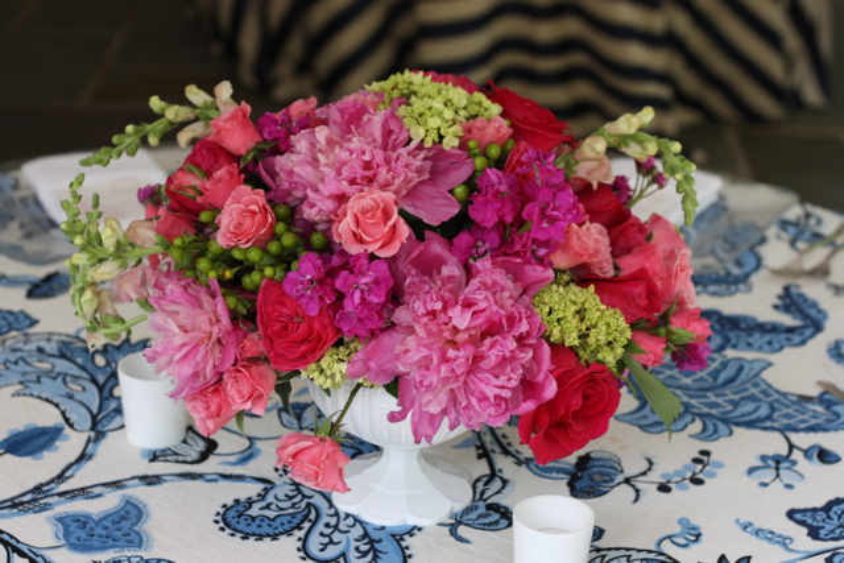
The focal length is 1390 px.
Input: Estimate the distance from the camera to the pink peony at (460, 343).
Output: ~34.3 inches
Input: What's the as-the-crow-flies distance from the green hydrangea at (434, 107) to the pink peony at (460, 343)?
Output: ~6.6 inches
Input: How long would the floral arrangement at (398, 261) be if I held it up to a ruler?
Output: ~16.4 inches
